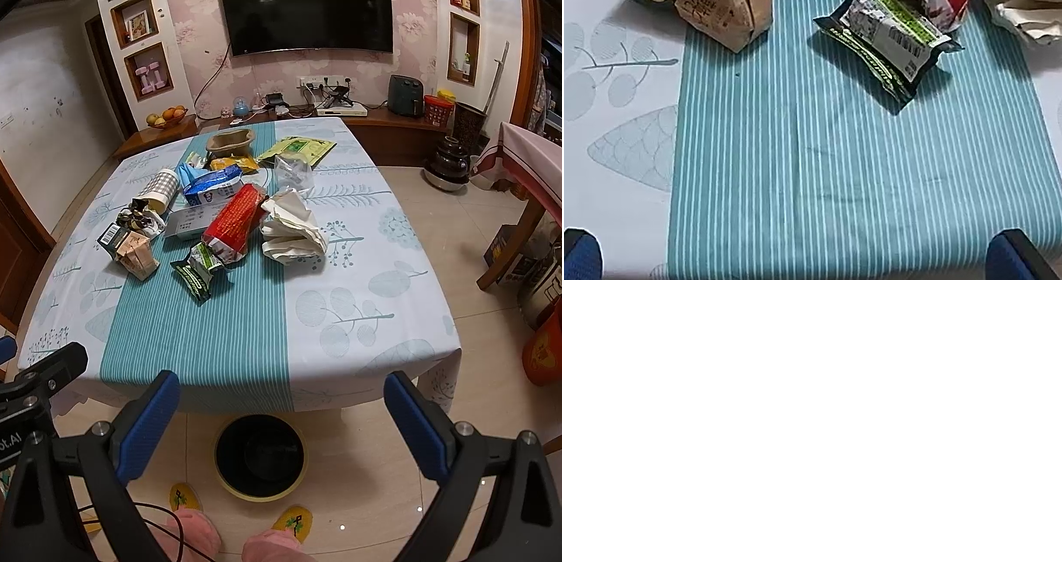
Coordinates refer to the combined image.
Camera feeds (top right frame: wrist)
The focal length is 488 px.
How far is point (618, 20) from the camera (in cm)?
32.6
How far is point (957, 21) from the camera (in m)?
0.304
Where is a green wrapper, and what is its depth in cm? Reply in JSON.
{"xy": [890, 40], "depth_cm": 29.5}
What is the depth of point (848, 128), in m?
0.280
